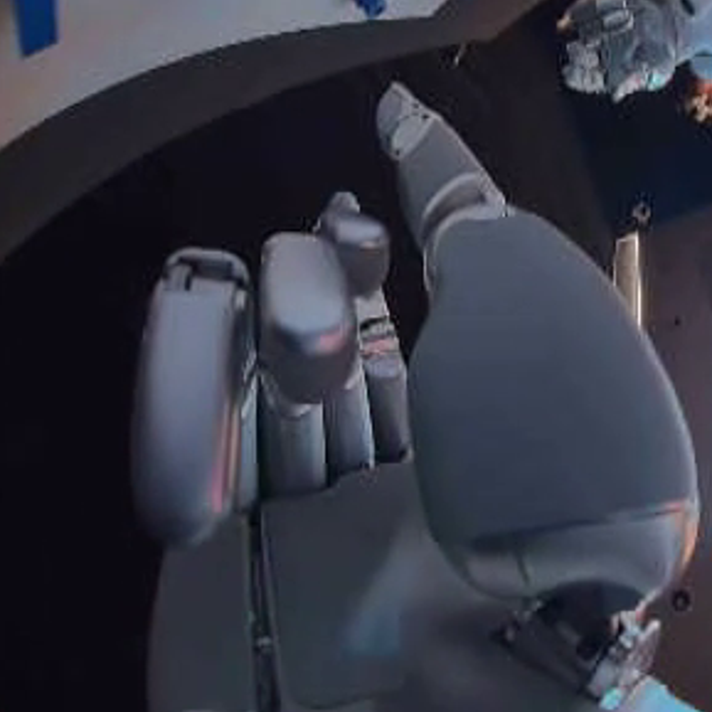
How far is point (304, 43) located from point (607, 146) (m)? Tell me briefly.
Roughly 3.05 m in a straight line.
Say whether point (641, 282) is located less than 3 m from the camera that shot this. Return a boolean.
True
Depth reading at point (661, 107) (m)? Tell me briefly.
Close to 1.54 m.
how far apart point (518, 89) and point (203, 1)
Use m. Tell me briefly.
Roughly 1.81 m.
